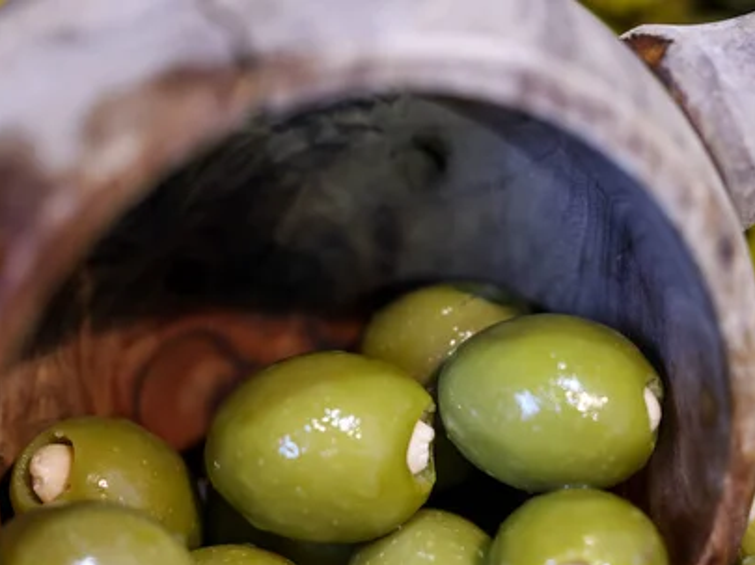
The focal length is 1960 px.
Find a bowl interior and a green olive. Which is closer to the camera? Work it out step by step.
Bowl interior: at (345, 258), depth ≈ 26.1 cm
Green olive: at (325, 448), depth ≈ 23.5 cm
Depths: 23.5 < 26.1
Closer to the camera: green olive
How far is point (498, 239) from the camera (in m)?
0.254
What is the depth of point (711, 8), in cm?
28.0
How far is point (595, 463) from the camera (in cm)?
23.8
